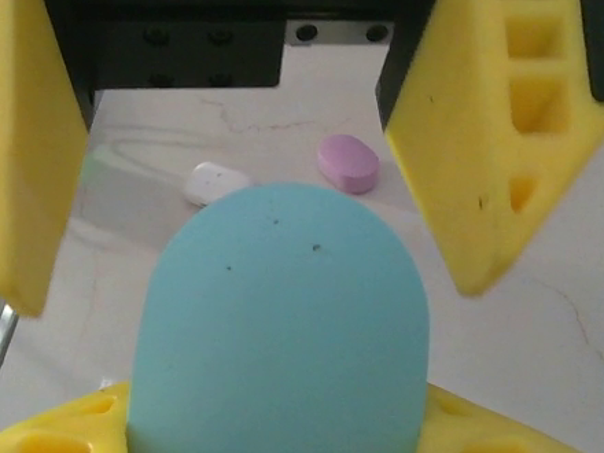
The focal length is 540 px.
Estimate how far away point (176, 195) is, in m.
0.486
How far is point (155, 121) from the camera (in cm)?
56.0
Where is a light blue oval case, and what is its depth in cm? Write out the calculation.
Pixel: (279, 380)
Opposite edges: (135, 367), (426, 367)
Apparent size = 426 - 135 = 291 px
Real size ≈ 3.7 cm
Depth = focal length * real size / apparent size = 540 * 3.7 / 291 = 6.9 cm
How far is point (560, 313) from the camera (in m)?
0.377
